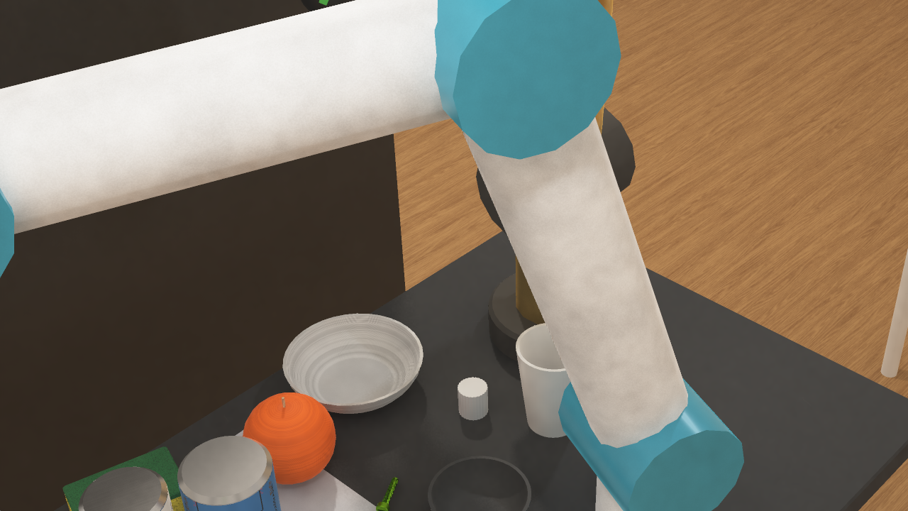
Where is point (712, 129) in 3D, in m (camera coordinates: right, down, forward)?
(0.619, -0.302, 2.935)

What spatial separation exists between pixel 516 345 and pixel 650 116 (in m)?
2.00

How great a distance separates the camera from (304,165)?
1485mm

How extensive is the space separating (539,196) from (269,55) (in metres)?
0.17

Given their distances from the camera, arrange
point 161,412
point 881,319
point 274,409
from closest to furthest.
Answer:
point 274,409 → point 161,412 → point 881,319

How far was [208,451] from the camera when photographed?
0.97m

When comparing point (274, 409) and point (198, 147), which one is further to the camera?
point (274, 409)

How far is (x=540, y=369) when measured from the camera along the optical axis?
3.495 feet

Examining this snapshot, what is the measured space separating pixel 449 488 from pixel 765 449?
0.945ft

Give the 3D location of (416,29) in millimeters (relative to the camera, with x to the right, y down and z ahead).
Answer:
(-18, -109, 592)

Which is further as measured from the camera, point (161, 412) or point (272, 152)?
point (161, 412)

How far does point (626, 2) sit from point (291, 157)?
3.05 metres

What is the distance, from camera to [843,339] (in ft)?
7.53

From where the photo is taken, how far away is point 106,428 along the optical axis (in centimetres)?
142.3

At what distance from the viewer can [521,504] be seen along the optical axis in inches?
41.01

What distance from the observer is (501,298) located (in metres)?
1.24

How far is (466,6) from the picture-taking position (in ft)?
1.90

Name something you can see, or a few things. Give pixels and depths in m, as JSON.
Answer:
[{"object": "bolt", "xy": [387, 496], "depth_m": 1.059}]
